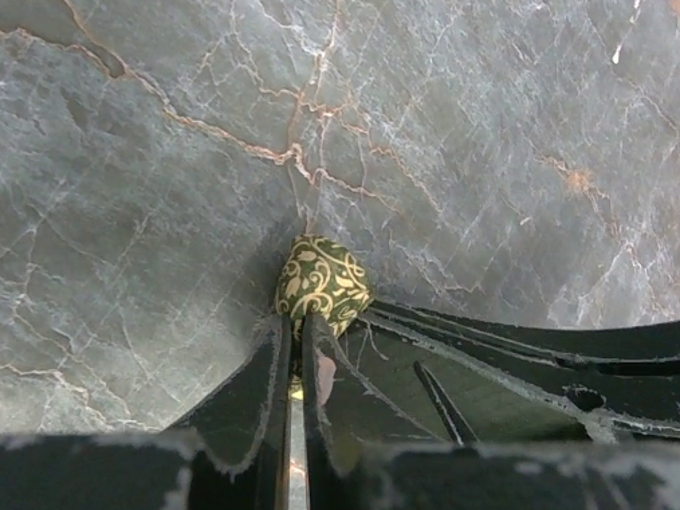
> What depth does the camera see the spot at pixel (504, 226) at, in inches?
Around 9.6in.
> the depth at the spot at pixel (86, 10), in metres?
It's about 0.131m away.
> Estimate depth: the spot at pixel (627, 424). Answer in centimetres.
Roughly 15.3cm from the viewpoint.
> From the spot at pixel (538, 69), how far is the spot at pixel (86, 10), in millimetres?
I'd say 170mm.
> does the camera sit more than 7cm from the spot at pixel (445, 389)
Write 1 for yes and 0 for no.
1
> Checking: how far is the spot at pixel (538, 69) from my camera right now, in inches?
That's 9.1in.
